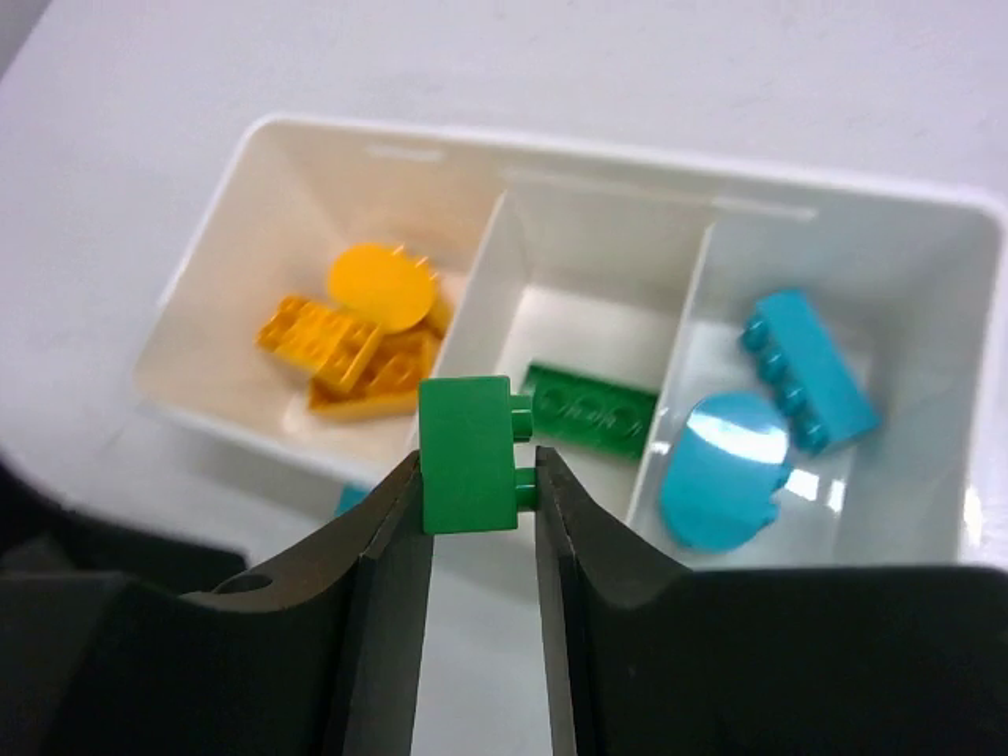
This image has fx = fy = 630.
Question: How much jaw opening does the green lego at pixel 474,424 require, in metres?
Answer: 0.019

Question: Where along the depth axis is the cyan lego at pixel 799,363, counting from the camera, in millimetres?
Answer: 241

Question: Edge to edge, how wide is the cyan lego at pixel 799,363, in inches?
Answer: 1.1

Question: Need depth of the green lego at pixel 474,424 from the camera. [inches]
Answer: 5.1

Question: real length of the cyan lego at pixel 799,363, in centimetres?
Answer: 6.4

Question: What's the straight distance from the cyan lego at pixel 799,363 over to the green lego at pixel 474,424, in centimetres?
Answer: 16.4

